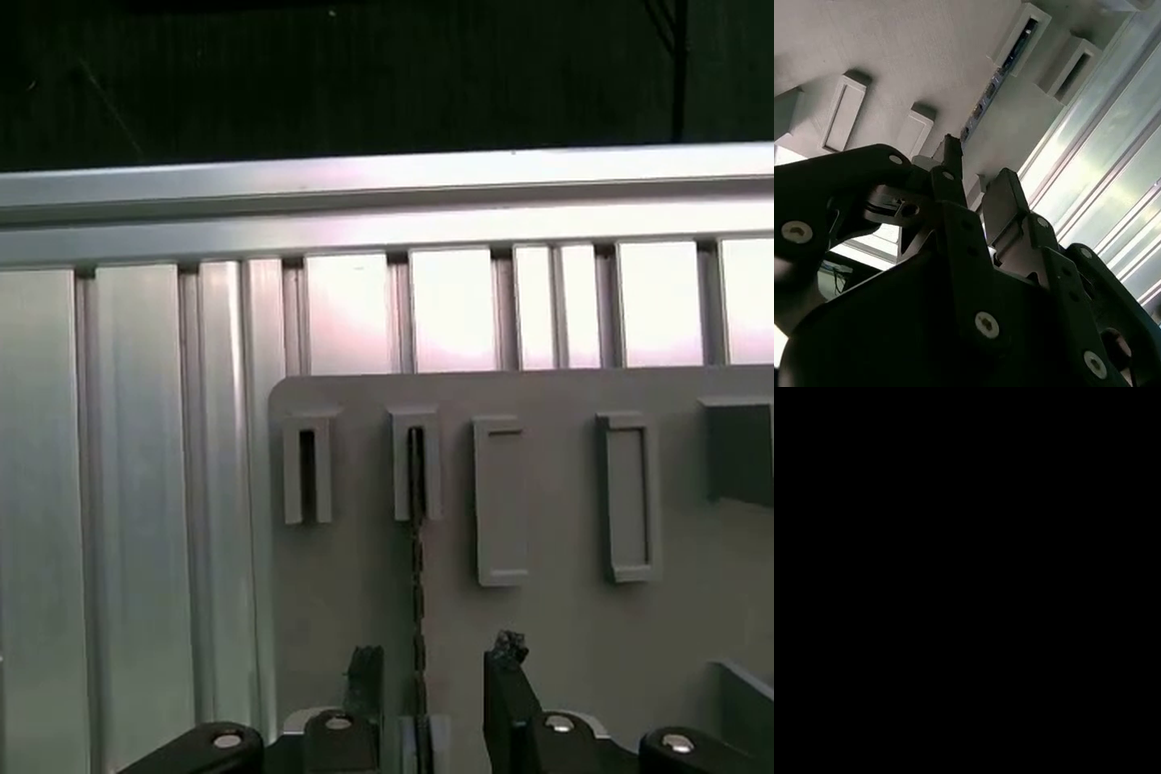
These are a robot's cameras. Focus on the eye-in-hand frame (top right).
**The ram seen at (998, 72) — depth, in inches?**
7.6

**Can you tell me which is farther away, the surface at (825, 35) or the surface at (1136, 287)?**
surface at (1136, 287)

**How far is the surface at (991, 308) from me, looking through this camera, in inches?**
2.8

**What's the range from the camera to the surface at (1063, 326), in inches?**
3.0

